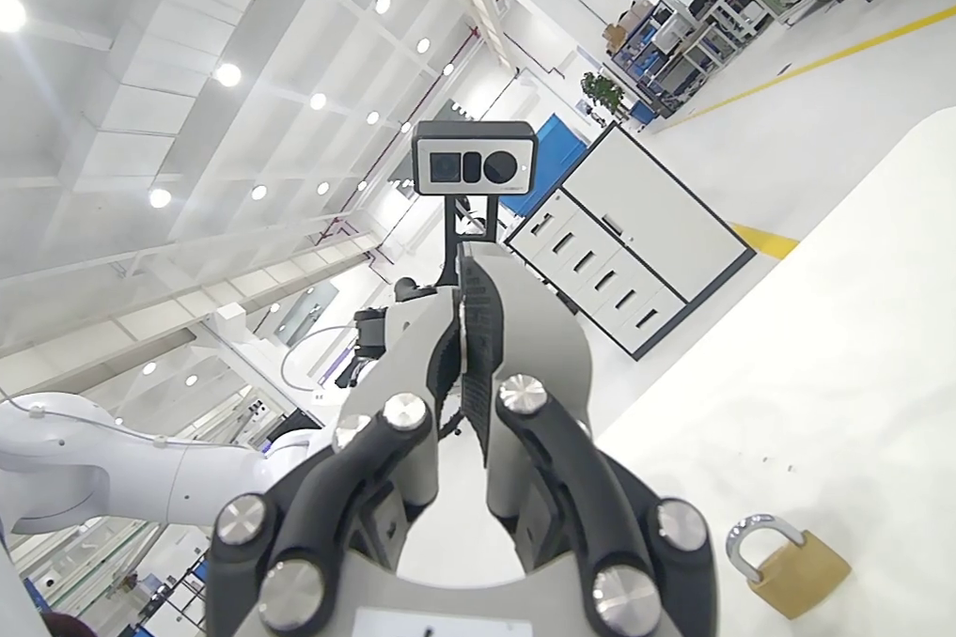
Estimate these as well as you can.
The padlock near x=805, y=569 less wide than 4 centimetres?
no
What's the distance from my viewpoint to the padlock near x=805, y=569?
22.7 centimetres
